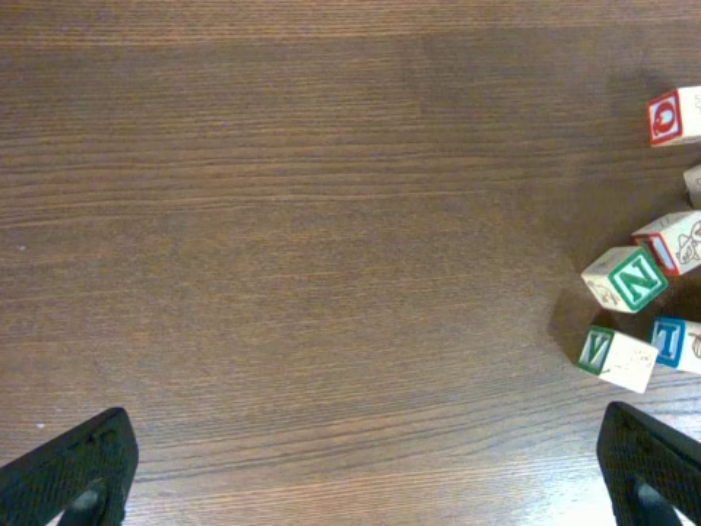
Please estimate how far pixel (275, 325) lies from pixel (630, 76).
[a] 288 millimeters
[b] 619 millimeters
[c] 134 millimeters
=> [a]
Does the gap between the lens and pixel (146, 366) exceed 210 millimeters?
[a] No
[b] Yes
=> [b]
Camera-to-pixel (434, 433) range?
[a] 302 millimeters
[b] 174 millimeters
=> [a]
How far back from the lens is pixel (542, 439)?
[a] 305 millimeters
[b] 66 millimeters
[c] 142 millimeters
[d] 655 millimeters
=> [a]
